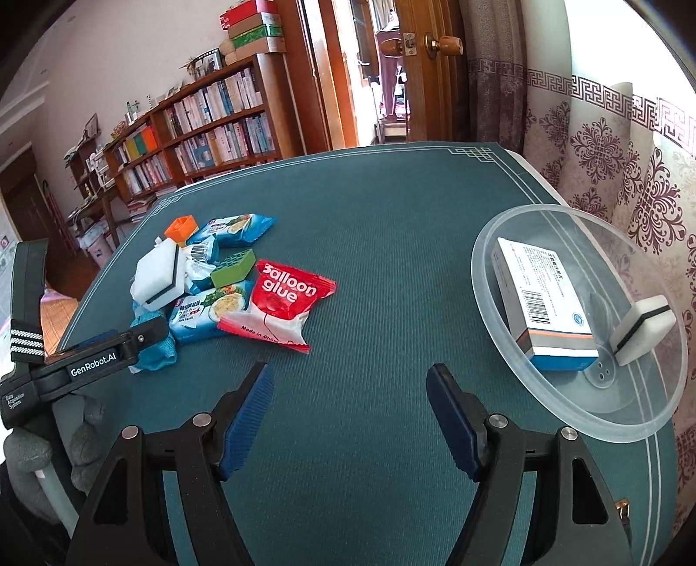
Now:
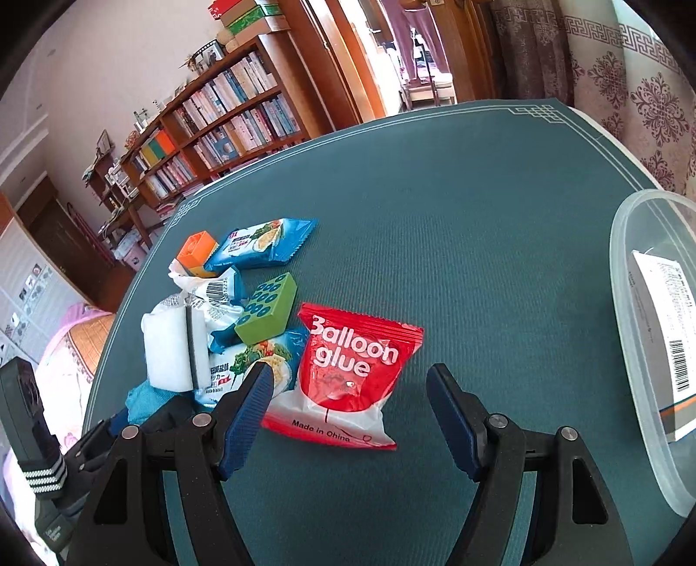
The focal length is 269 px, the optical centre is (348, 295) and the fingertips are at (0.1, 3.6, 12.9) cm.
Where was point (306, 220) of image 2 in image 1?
[270, 217]
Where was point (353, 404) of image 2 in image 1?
[283, 315]
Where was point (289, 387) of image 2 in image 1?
[243, 309]
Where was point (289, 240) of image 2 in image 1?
[255, 228]
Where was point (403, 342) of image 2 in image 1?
[321, 286]
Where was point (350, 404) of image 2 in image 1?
[281, 314]
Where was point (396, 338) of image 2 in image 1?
[316, 283]
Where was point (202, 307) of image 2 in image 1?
[186, 261]
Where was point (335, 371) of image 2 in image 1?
[274, 295]
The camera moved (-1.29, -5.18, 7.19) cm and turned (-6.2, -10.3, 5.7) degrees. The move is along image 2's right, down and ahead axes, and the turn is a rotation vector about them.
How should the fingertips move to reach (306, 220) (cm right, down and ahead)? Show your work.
Same point in image 1: (270, 217)
Lens distortion: too large to triangulate
Estimated depth ~ 23.3 cm
Right of the camera ~ -3.8 cm
Down from the camera ~ -6.7 cm
From the fingertips = (right, down, depth) - fingertips = (-3.8, -6.7, 23.3) - (0.1, 3.6, 12.9) = (-3.9, -10.3, 10.4) cm
Would closing now pinch that exact spot? no
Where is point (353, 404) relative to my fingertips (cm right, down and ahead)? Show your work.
Same point in image 1: (283, 315)
Lens distortion: small
Corrected for the turn = (283, 315) rotated by (6.2, 10.3, -5.7) degrees = (333, 289)
Disparity in y = 289 - 404 = -115 px
Pixels from centre = 289 - 295 = -6 px
Depth = (focal length * move down - pixels from centre * move ahead) / disparity = (269 * (-5.18) - (-6) * 7.19) / (-115) = (-1393.42 - (-43.14)) / (-115) = -1350.28 / (-115) = 11.7 cm
Right of the camera ~ 0.2 cm
Down from the camera ~ 5.1 cm
From the fingertips = (right, down, depth) - fingertips = (0.2, 5.1, 11.7) - (0.1, 3.6, 12.9) = (0.1, 1.5, -1.2) cm
Would closing now pinch that exact spot? maybe
